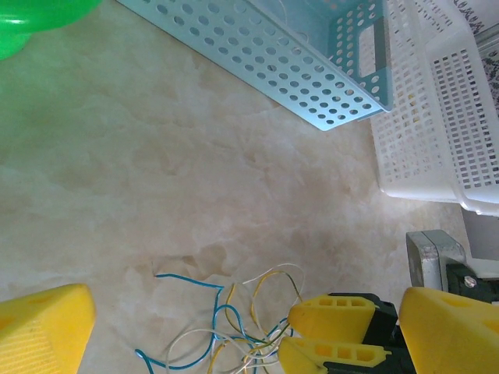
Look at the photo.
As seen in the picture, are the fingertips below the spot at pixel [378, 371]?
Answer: No.
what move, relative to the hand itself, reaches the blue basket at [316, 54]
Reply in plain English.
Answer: It's 5.8 centimetres right, 6.1 centimetres up and 21.1 centimetres forward.
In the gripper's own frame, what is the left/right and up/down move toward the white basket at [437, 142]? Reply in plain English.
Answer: The sideways and vertical offset from the gripper's axis to the white basket at [437, 142] is 21.6 centimetres right and 3.1 centimetres down.
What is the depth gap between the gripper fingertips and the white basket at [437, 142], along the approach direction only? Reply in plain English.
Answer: 26.5 centimetres or so.
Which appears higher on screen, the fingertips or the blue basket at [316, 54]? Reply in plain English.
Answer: In the 2D image, the blue basket at [316, 54] appears higher than the fingertips.
